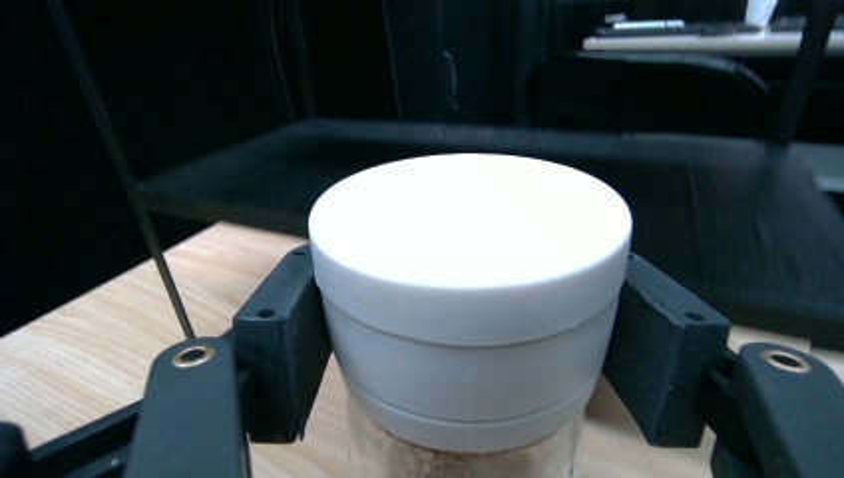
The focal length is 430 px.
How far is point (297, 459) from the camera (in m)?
0.30
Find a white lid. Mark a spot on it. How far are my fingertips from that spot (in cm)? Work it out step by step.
Where the fingertips would meet: at (455, 264), depth ≈ 11.2 cm
White lid: at (478, 238), depth ≈ 7.1 cm
Ahead = object depth - fingertip depth = 7.1 - 11.2 = -4.1 cm
Right of the fingertips ≈ 0.1 cm
Down from the fingertips ≈ -0.7 cm
Total distance = √(ahead² + right² + down²) = √((-4.1)² + 0.1² + (-0.7)²) = 4.2 cm
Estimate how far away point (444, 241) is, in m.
0.07
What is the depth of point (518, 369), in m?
0.07
